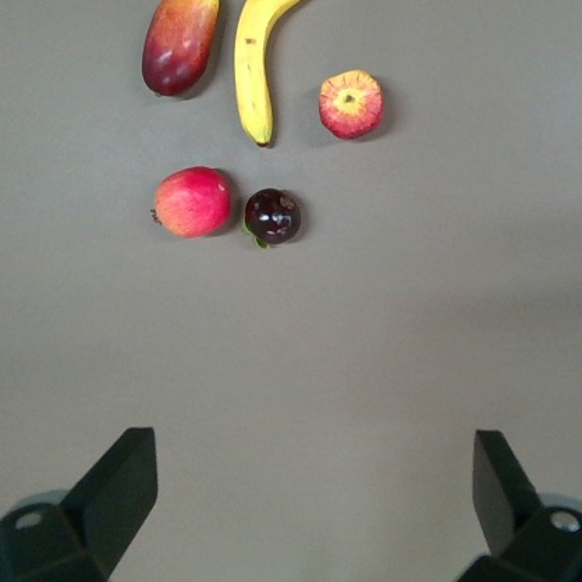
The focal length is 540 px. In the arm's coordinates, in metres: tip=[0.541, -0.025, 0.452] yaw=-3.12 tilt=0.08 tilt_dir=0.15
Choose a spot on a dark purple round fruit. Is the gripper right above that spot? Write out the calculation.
Dark purple round fruit: at (273, 215)
Spot straight below the gripper: (369, 268)
Error right in the picture ≈ -0.099 m
Error up in the picture ≈ 0.064 m
Picture right, in the arm's axes = (cos(yaw), sin(yaw)) = (cos(-3.12), sin(-3.12)) = (-1.000, -0.022)
Picture up, in the arm's axes = (-sin(yaw), cos(yaw)) = (0.022, -1.000)
Move = error right × picture right + error up × picture up = -0.099 × (-1.000, -0.022) + 0.064 × (0.022, -1.000) = (0.100, -0.062) m
New position = tip + move = (0.541, -0.025) + (0.100, -0.062) = (0.641, -0.087) m
Distance to move = √(0.100² + (-0.062)²) = 0.118 m
Lined up (within 0.02 m)? 0.118 ≥ 0.02, so no
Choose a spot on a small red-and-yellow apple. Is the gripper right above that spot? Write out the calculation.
Small red-and-yellow apple: at (351, 105)
Spot straight below the gripper: (369, 268)
Error right in the picture ≈ -0.012 m
Error up in the picture ≈ 0.172 m
Picture right, in the arm's axes = (cos(yaw), sin(yaw)) = (cos(-3.12), sin(-3.12)) = (-1.000, -0.022)
Picture up, in the arm's axes = (-sin(yaw), cos(yaw)) = (0.022, -1.000)
Move = error right × picture right + error up × picture up = -0.012 × (-1.000, -0.022) + 0.172 × (0.022, -1.000) = (0.016, -0.172) m
New position = tip + move = (0.541, -0.025) + (0.016, -0.172) = (0.557, -0.197) m
Distance to move = √(0.016² + (-0.172)²) = 0.173 m
Lined up (within 0.02 m)? 0.173 ≥ 0.02, so no
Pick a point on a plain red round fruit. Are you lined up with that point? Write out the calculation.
Plain red round fruit: at (194, 202)
Spot straight below the gripper: (369, 268)
Error right in the picture ≈ -0.178 m
Error up in the picture ≈ 0.080 m
Picture right, in the arm's axes = (cos(yaw), sin(yaw)) = (cos(-3.12), sin(-3.12)) = (-1.000, -0.022)
Picture up, in the arm's axes = (-sin(yaw), cos(yaw)) = (0.022, -1.000)
Move = error right × picture right + error up × picture up = -0.178 × (-1.000, -0.022) + 0.080 × (0.022, -1.000) = (0.180, -0.076) m
New position = tip + move = (0.541, -0.025) + (0.180, -0.076) = (0.721, -0.101) m
Distance to move = √(0.180² + (-0.076)²) = 0.195 m
Lined up (within 0.02 m)? 0.195 ≥ 0.02, so no
